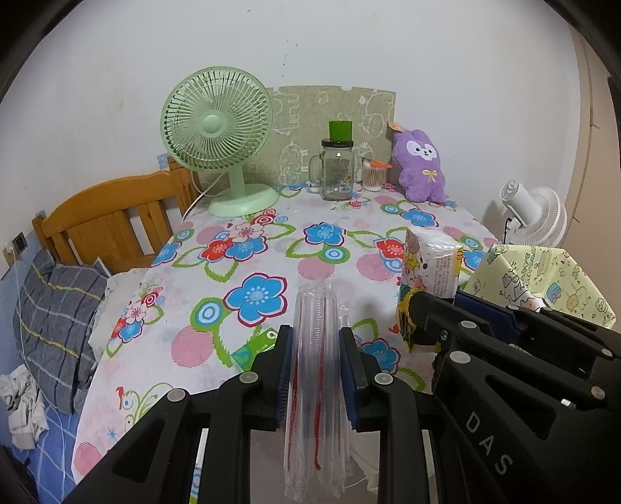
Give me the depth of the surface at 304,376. around 9.3 centimeters
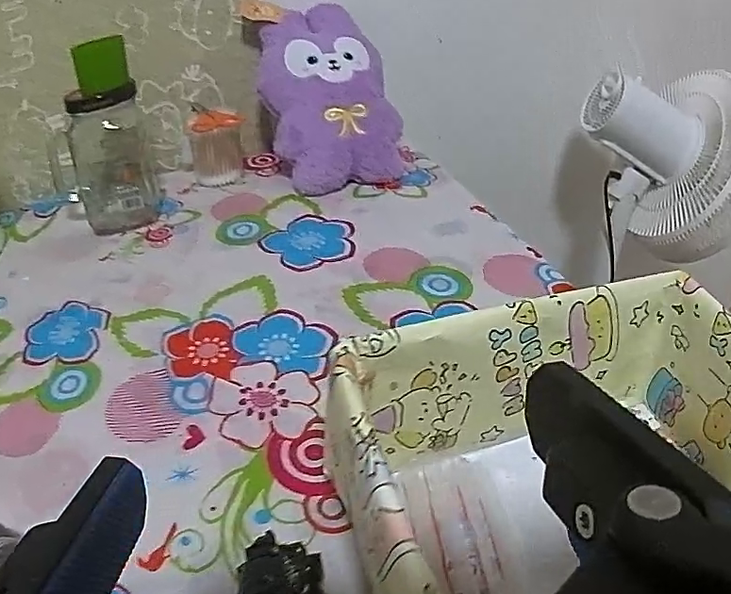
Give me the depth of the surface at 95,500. around 9.5 centimeters
